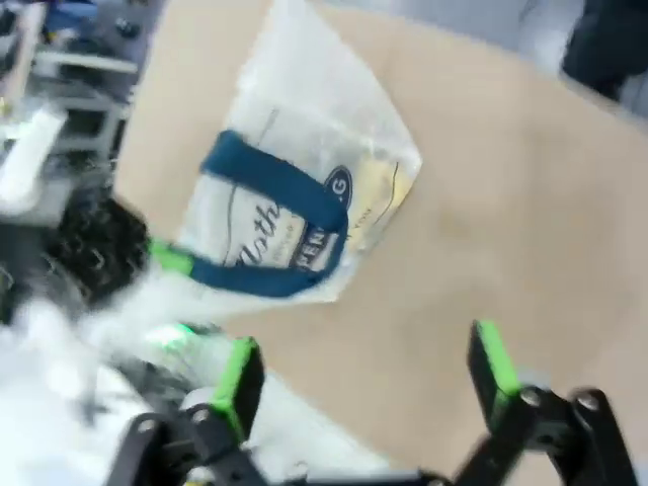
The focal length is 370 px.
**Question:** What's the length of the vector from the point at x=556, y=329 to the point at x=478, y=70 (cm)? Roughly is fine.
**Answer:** ~34 cm

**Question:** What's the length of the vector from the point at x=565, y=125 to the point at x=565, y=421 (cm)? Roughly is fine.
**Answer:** ~41 cm

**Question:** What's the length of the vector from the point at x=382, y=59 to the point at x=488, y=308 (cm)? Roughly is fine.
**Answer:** ~36 cm

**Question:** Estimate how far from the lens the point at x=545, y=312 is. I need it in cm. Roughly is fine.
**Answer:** The depth is 39 cm.

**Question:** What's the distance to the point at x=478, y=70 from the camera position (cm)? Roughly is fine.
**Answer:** 40 cm.

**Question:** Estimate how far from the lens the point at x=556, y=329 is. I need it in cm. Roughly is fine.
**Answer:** The point at x=556, y=329 sits about 39 cm away.

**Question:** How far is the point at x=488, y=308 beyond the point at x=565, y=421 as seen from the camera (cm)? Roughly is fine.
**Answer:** 35 cm behind.

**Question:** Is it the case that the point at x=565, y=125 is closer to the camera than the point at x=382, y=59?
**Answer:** Yes

